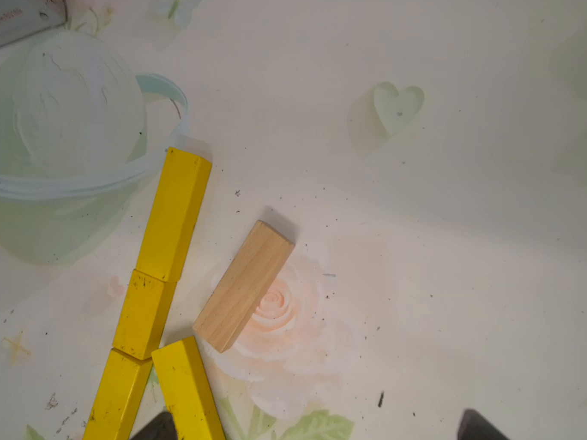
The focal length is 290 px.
Work out how far the tan wooden block @ (259, 260) is from the shorter yellow block @ (179, 366).
A: 95 mm B: 57 mm C: 259 mm D: 157 mm
-> A
open gripper how much for the tan wooden block @ (259, 260)?
A: 33 mm B: 17 mm
-> A
Actual length of the tan wooden block @ (259, 260), please.
A: 163 mm B: 51 mm C: 91 mm D: 29 mm
-> C
